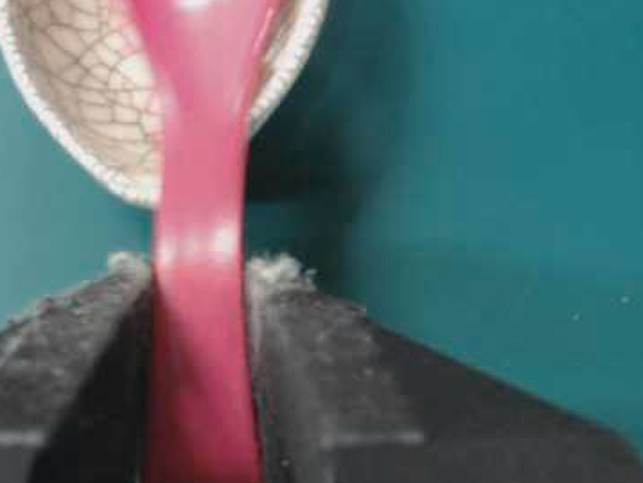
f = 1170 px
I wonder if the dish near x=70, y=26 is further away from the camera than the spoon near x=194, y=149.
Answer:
yes
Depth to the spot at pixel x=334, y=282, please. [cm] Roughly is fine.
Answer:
Approximately 21 cm.
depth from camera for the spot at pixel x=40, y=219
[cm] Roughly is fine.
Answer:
The spot at pixel x=40, y=219 sits about 22 cm away.
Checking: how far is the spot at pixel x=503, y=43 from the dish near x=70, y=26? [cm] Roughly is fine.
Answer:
Close to 9 cm.
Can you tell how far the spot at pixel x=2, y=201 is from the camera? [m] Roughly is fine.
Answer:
Somewhere near 0.22 m.
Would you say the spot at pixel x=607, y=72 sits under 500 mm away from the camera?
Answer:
yes
